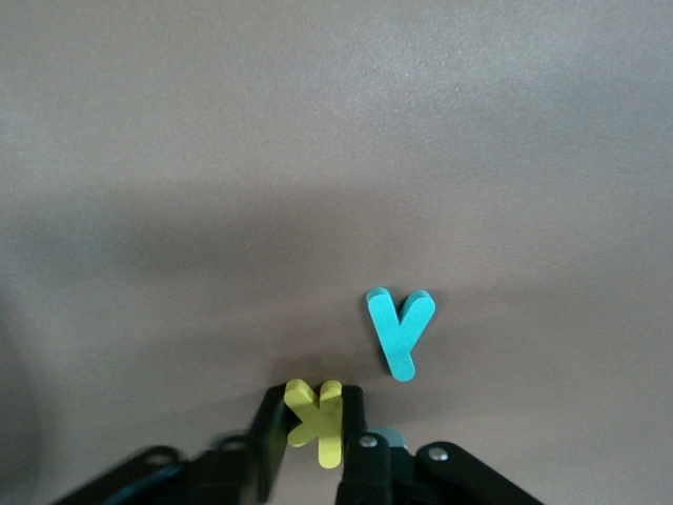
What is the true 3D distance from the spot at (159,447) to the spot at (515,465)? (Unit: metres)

About 0.14 m

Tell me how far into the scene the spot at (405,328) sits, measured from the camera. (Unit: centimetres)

About 14 cm

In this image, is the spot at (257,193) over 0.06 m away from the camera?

Yes

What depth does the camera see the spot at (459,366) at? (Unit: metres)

About 0.15 m

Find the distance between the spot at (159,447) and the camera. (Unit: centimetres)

About 11 cm

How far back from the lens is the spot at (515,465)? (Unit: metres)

About 0.17 m

